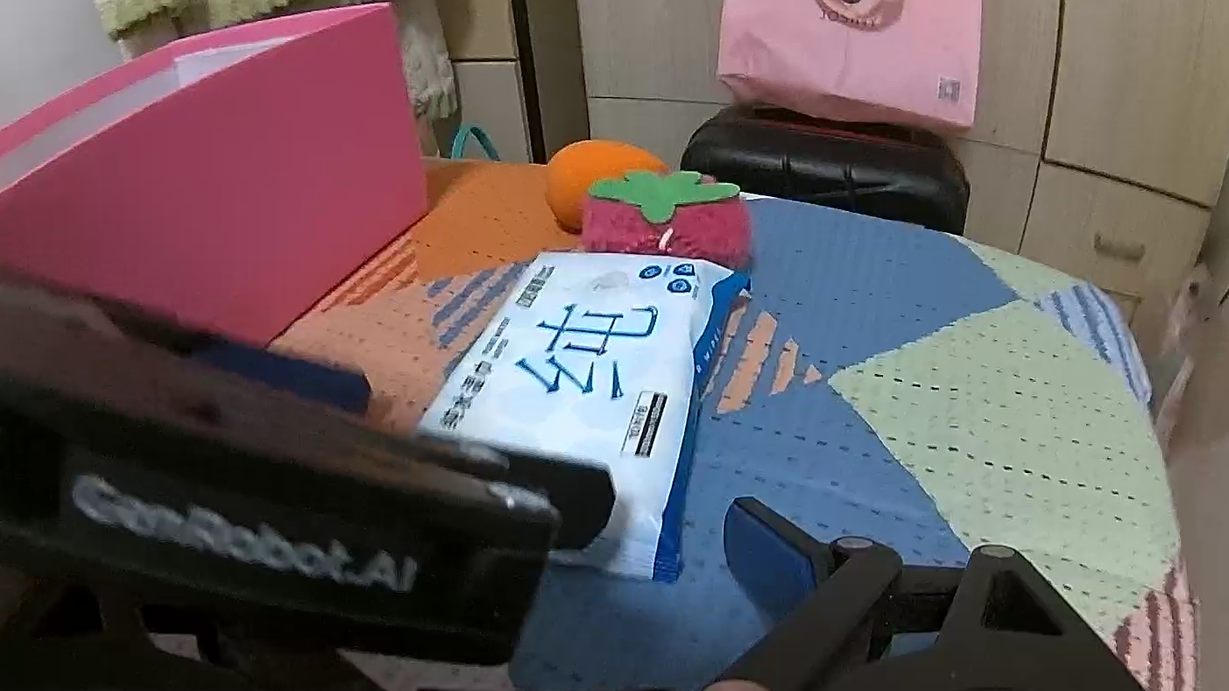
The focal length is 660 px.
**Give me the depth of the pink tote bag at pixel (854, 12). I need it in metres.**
~0.613 metres

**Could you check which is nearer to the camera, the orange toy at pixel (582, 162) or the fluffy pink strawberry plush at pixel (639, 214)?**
the fluffy pink strawberry plush

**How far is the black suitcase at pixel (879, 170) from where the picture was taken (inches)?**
~25.2 inches

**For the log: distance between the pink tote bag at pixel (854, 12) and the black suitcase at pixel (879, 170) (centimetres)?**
~19.2 centimetres

